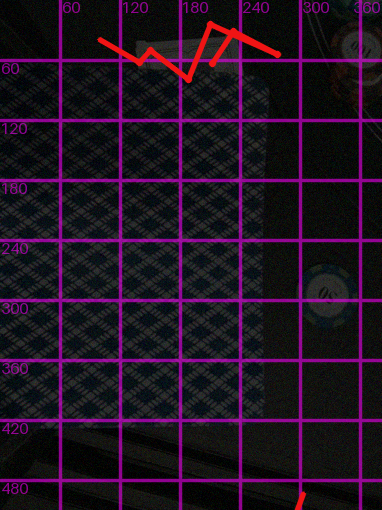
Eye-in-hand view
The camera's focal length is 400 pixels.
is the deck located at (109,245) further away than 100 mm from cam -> No
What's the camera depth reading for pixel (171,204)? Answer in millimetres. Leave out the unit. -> 69
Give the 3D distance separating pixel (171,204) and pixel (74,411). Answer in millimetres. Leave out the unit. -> 39
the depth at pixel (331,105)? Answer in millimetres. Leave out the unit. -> 261
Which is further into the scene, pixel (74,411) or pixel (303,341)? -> pixel (303,341)
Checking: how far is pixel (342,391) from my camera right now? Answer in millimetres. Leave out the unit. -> 249
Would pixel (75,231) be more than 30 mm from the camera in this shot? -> Yes
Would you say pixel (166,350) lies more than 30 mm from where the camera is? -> Yes
